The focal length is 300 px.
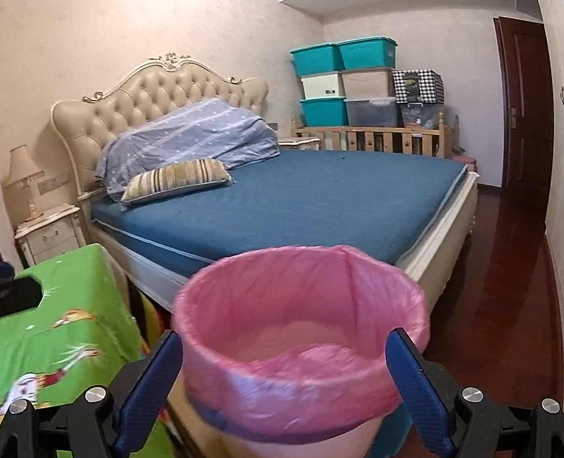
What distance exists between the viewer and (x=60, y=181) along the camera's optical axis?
167.7 cm

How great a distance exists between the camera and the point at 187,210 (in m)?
1.110

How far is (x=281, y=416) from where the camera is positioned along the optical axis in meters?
0.164

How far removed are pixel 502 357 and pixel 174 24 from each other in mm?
3251

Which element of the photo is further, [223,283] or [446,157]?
[446,157]

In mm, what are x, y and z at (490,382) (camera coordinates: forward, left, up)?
(808, -789, -554)

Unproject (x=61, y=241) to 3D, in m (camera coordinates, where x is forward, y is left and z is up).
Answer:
(1.453, 1.337, -0.045)

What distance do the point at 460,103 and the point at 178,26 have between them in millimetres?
3114

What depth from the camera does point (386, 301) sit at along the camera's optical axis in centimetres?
30.4

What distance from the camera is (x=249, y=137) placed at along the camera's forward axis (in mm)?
2050

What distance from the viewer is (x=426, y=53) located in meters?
2.887

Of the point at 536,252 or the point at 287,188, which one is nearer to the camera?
the point at 287,188

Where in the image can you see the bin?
(301, 324)

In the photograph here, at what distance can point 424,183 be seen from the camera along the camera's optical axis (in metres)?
1.158

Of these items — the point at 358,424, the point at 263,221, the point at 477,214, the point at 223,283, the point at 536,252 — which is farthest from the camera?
the point at 477,214

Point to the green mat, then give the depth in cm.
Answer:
(53, 348), 23.8 cm

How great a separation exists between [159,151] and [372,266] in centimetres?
168.3

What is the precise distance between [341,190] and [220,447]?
39.26 inches

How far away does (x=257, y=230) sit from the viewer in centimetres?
83.8
